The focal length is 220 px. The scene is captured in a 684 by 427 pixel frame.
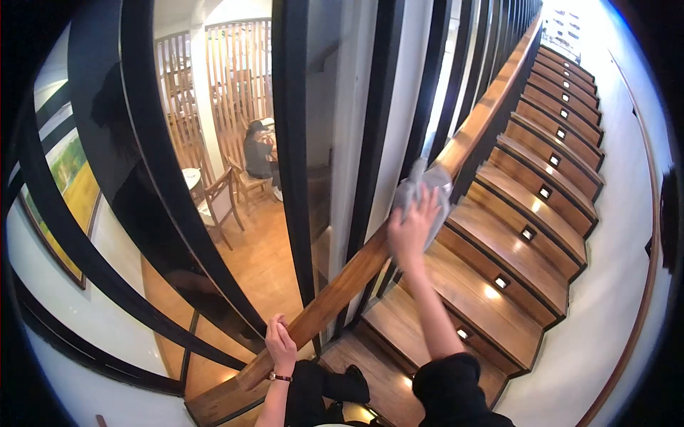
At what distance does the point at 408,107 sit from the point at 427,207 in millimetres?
220

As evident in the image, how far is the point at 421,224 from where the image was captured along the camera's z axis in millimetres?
428

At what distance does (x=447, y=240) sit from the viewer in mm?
1146

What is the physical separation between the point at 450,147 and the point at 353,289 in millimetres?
420

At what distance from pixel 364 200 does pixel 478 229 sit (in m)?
0.97

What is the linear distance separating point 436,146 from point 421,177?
17.3 centimetres

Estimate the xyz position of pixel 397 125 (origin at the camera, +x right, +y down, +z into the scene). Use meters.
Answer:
(0.124, -0.207, 0.452)

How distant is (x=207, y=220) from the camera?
2277 mm

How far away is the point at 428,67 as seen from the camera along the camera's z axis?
1.075 feet

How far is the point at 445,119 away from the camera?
509mm

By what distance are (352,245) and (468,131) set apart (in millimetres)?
439

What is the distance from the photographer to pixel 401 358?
3.334 ft

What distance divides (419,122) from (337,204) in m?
0.25

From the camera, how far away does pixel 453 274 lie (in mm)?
1108

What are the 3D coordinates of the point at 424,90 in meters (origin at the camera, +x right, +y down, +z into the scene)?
(0.164, -0.252, 0.362)

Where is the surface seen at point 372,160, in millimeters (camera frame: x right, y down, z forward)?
(52, -97, 366)

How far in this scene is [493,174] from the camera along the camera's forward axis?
1192 mm

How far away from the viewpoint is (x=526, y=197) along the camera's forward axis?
1.08 m
